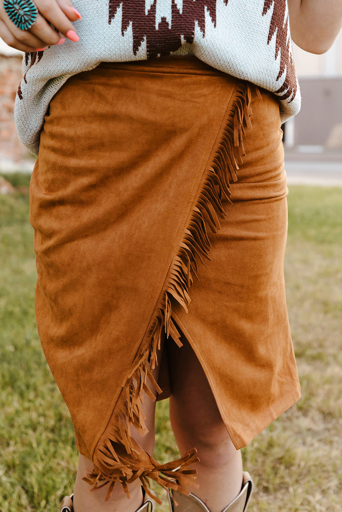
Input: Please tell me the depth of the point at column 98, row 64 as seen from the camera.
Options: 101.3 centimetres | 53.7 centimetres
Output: 101.3 centimetres
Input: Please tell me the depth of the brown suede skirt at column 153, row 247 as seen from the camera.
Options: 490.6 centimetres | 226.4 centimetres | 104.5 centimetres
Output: 104.5 centimetres
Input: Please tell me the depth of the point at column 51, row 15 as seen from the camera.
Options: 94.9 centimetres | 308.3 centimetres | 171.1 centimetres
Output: 94.9 centimetres
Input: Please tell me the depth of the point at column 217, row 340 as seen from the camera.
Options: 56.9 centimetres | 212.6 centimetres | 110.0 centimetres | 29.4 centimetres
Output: 110.0 centimetres
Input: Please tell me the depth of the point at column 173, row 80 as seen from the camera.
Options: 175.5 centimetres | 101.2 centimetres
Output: 101.2 centimetres
